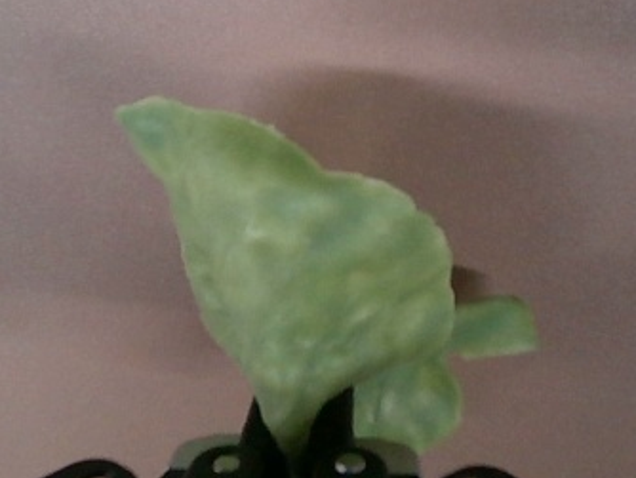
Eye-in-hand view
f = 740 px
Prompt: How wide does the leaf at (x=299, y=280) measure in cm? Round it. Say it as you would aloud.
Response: Four centimetres.

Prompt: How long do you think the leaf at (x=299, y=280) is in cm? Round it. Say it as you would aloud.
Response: Six centimetres.

